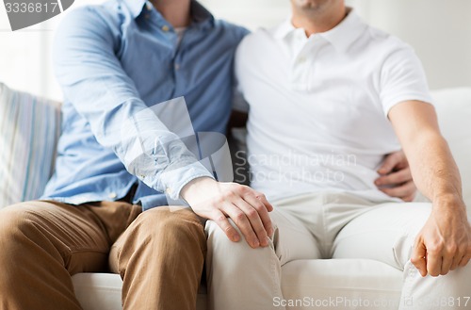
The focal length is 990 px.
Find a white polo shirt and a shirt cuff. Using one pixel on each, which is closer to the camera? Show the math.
White polo shirt: pixel (323, 106), depth ≈ 235.0 cm
Shirt cuff: pixel (181, 177), depth ≈ 202.5 cm
Comparison: 202.5 < 235.0
Closer to the camera: shirt cuff
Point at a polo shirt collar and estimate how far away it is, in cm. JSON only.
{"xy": [332, 35], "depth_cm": 239.2}
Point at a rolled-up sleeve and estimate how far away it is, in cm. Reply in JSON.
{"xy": [119, 105], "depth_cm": 214.6}
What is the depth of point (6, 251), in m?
1.88
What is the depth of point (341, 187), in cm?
231.4
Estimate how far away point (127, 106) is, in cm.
213.8
